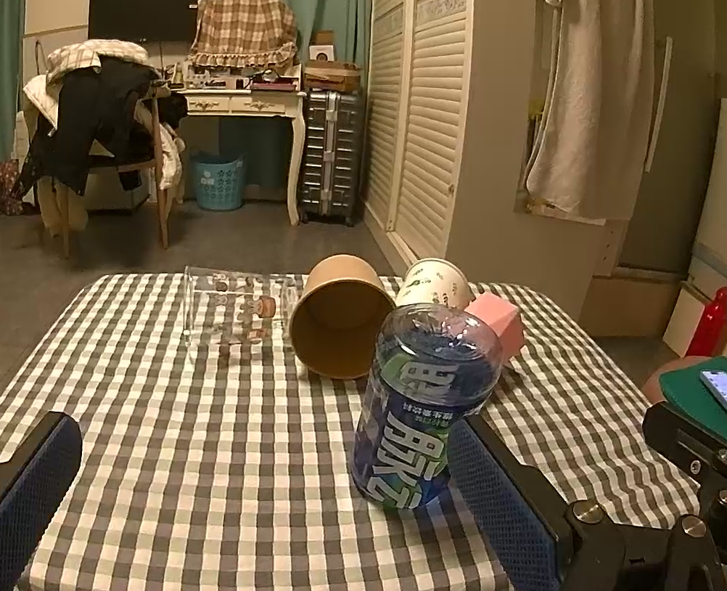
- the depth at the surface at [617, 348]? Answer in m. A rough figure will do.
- about 1.6m
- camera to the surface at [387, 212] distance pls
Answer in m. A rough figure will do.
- about 2.1m
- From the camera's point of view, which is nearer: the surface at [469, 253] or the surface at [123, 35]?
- the surface at [469, 253]
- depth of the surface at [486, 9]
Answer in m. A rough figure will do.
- about 1.0m
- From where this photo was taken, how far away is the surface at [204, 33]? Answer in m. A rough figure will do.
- about 2.1m
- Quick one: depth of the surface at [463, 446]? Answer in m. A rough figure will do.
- about 0.1m
